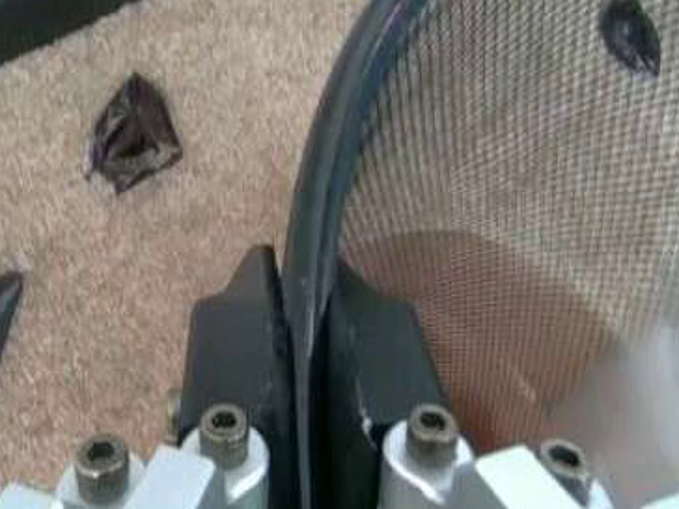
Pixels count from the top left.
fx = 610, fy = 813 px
<question>Range to the point at x=84, y=187? Roughly is fine. Say it as you would aloud.</question>
<answer>Thirty-five centimetres.</answer>
<question>Find the distance between the point at x=60, y=116 and the camera. Roughly is fine. Say it as you would aloud.</question>
<answer>Thirty-six centimetres.</answer>
<question>From this vantage point, how far off is the point at x=105, y=217? Roughly is fine. Say it as you would aloud.</question>
<answer>Thirty-six centimetres.</answer>
<question>Judging from the image, how far is the point at x=51, y=282 from the point at x=159, y=92? Roughly is fine. Say it as you would aloud.</question>
<answer>Twelve centimetres.</answer>
<question>I'm trying to figure out if the point at x=19, y=418 or the point at x=159, y=92 is closer to the camera. Which?</question>
<answer>The point at x=19, y=418.</answer>
<question>What distance separates the point at x=51, y=282 from the camera? Roughly is fine. Say it as you would aloud.</question>
<answer>Thirty-three centimetres.</answer>
<question>What's the range from the camera to the point at x=207, y=66? Roughly is fine. Say it as you would aloud.</question>
<answer>Forty-two centimetres.</answer>
<question>how far away is the point at x=105, y=217 from the point at x=60, y=116
Roughly is fine. Say it as you would aloud.</question>
<answer>Six centimetres.</answer>
